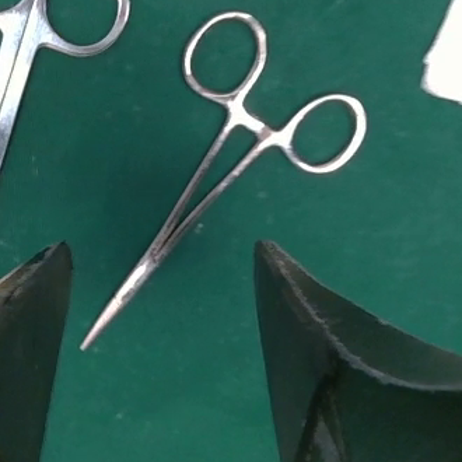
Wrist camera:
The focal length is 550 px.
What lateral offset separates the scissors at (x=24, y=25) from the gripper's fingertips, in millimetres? left 41 mm
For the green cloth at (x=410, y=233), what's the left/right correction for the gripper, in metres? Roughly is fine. right 0.09 m
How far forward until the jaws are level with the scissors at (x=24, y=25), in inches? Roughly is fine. 2 in
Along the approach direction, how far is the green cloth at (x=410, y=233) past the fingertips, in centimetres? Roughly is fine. 3 cm
